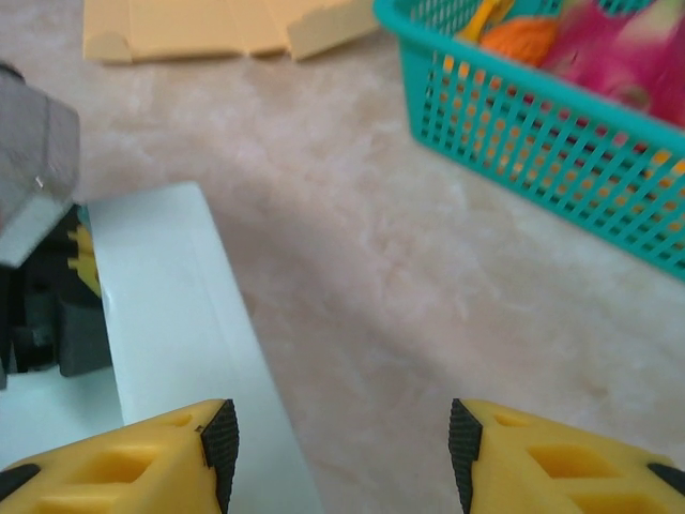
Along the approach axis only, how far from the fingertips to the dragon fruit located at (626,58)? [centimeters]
Around 21.3 centimeters forward.
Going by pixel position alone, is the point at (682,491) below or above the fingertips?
In the camera image, the point at (682,491) is below the fingertips.
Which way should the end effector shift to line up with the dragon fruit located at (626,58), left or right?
I'm going with right.
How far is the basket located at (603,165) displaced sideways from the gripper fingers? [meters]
Close to 0.150 meters to the right.
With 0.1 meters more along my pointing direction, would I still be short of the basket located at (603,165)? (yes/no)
Yes.
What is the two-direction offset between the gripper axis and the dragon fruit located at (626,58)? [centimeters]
It's 17.3 centimeters to the right and 7.3 centimeters up.
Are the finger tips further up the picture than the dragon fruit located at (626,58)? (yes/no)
No.
